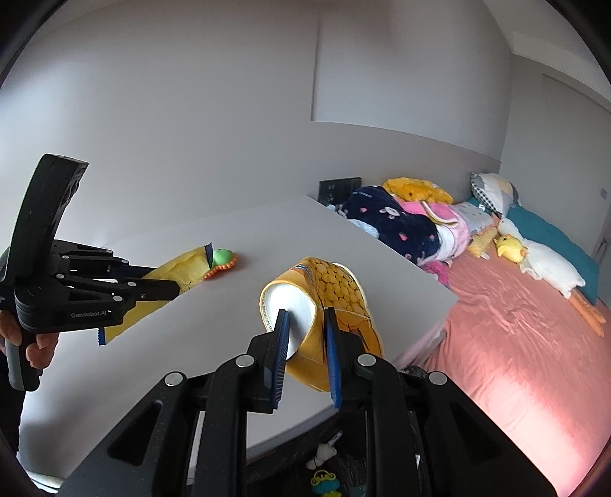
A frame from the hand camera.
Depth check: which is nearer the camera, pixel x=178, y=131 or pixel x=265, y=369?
pixel x=265, y=369
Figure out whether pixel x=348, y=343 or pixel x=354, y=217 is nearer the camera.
pixel x=348, y=343
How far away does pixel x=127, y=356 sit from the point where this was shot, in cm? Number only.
21.4
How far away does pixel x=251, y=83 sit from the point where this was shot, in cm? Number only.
40.7
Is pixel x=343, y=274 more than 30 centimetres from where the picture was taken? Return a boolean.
false
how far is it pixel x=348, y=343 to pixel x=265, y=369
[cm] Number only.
3.5
